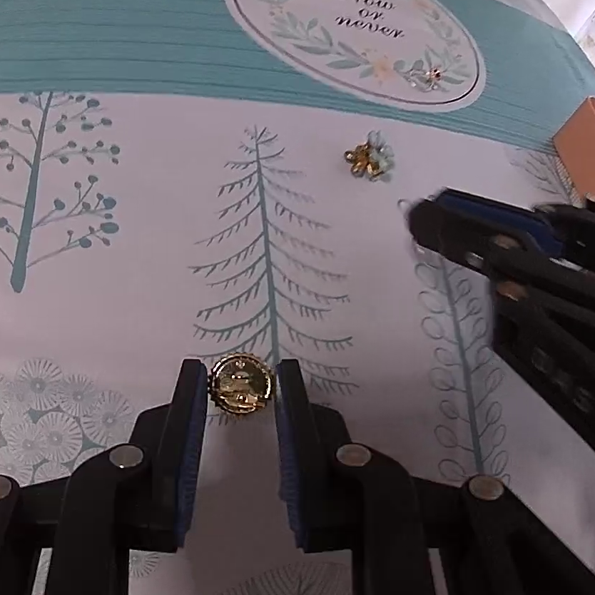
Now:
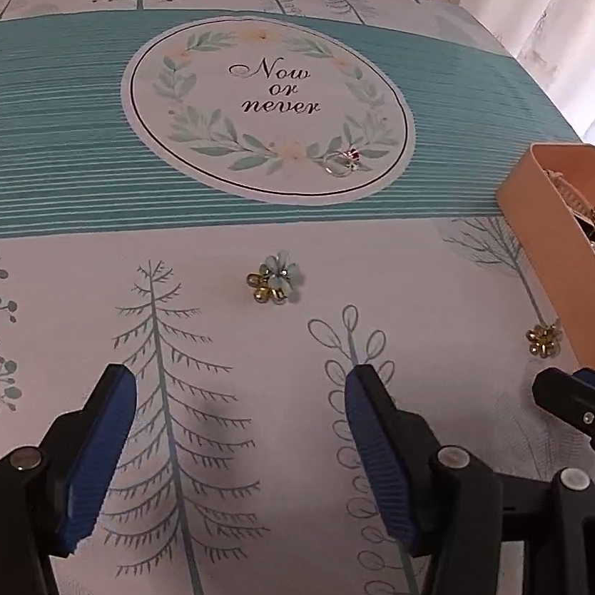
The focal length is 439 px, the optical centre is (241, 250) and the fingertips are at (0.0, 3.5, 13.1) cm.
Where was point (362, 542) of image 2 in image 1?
[440, 416]
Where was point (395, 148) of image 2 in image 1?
[469, 80]
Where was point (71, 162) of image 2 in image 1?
[175, 39]
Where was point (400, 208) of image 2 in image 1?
[474, 128]
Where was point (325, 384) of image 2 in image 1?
[412, 257]
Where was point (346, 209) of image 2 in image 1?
[429, 117]
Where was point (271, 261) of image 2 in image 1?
[373, 136]
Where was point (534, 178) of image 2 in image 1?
[589, 126]
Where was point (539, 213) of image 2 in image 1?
[593, 158]
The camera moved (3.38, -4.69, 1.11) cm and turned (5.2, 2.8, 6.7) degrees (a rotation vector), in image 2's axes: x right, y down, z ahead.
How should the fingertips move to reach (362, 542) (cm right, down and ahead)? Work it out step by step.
Same point in image 1: (440, 416)
Lens distortion: too large to triangulate
Estimated depth: about 14.7 cm
Right of the camera: about 5.0 cm
Down from the camera: about 12.1 cm
Offset = (right, down, depth) - fingertips = (5.0, 12.1, 14.7) - (0.0, 3.5, 13.1) = (5.0, 8.6, 1.6) cm
Would the fingertips close on that exact spot? no
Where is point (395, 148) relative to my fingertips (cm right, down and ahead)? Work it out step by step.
Same point in image 1: (469, 80)
Lens distortion: too large to triangulate
Estimated depth: about 27.6 cm
Right of the camera: about 10.3 cm
Down from the camera: about -6.9 cm
Offset = (right, down, depth) - fingertips = (10.3, -6.9, 27.6) - (0.0, 3.5, 13.1) = (10.3, -10.4, 14.5) cm
Would the fingertips close on that exact spot? no
